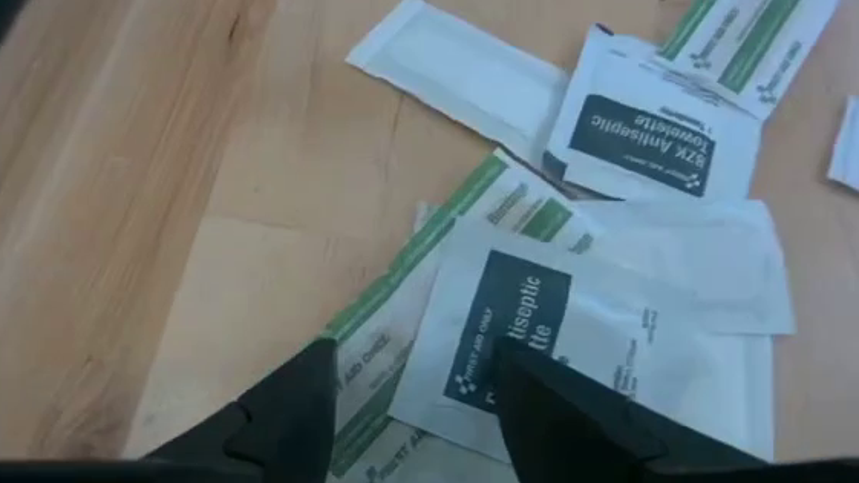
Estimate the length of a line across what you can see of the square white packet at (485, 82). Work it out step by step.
Actual size ≈ 6.0 cm
Edge pixels: (380, 24), (553, 120)
Apparent size = √((553 - 380)² + (120 - 24)²) = 198 px
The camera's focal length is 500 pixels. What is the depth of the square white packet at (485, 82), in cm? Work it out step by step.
Distance = focal length × actual size / apparent size = 500 × 6.0 / 198 = 15.2 cm
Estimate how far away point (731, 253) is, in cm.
12.5
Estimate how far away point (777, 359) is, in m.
0.116
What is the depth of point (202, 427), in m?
0.066
